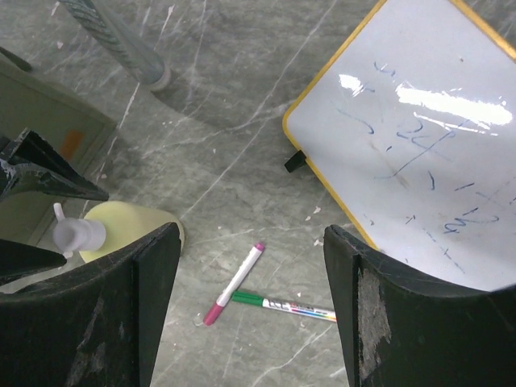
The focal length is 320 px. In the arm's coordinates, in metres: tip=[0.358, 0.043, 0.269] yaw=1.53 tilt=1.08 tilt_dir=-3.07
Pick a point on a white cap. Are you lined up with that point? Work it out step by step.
White cap: at (74, 234)
Where the gripper would land, going straight down: (305, 241)
Offset right in the picture ≈ -0.187 m
Offset up in the picture ≈ 0.002 m
Picture right, in the arm's axes = (cos(yaw), sin(yaw)) = (cos(1.53), sin(1.53)) = (0.041, 0.999)
Picture up, in the arm's axes = (-sin(yaw), cos(yaw)) = (-0.999, 0.041)
Move = offset right × picture right + offset up × picture up = -0.187 × (0.041, 0.999) + 0.002 × (-0.999, 0.041) = (-0.010, -0.187) m
Target = tip + move = (0.358, 0.043) + (-0.010, -0.187) = (0.348, -0.144) m
Distance to move = √((-0.010)² + (-0.187)²) = 0.187 m
Lined up (within 0.02 m)? 0.187 ≥ 0.02, so no
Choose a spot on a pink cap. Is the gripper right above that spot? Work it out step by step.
Pink cap: at (215, 310)
Where the gripper would land, going straight down: (305, 241)
Offset right in the picture ≈ -0.114 m
Offset up in the picture ≈ -0.087 m
Picture right, in the arm's axes = (cos(yaw), sin(yaw)) = (cos(1.53), sin(1.53)) = (0.041, 0.999)
Picture up, in the arm's axes = (-sin(yaw), cos(yaw)) = (-0.999, 0.041)
Move = offset right × picture right + offset up × picture up = -0.114 × (0.041, 0.999) + (-0.087) × (-0.999, 0.041) = (0.082, -0.117) m
Target = tip + move = (0.358, 0.043) + (0.082, -0.117) = (0.440, -0.074) m
Distance to move = √(0.082² + (-0.117)²) = 0.143 m
Lined up (within 0.02 m)? 0.143 ≥ 0.02, so no
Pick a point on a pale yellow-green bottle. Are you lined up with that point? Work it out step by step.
Pale yellow-green bottle: at (114, 223)
Where the gripper would land, going straight down: (305, 241)
Offset right in the picture ≈ -0.182 m
Offset up in the picture ≈ 0.015 m
Picture right, in the arm's axes = (cos(yaw), sin(yaw)) = (cos(1.53), sin(1.53)) = (0.041, 0.999)
Picture up, in the arm's axes = (-sin(yaw), cos(yaw)) = (-0.999, 0.041)
Move = offset right × picture right + offset up × picture up = -0.182 × (0.041, 0.999) + 0.015 × (-0.999, 0.041) = (-0.022, -0.181) m
Target = tip + move = (0.358, 0.043) + (-0.022, -0.181) = (0.336, -0.138) m
Distance to move = √((-0.022)² + (-0.181)²) = 0.182 m
Lined up (within 0.02 m)? 0.182 ≥ 0.02, so no
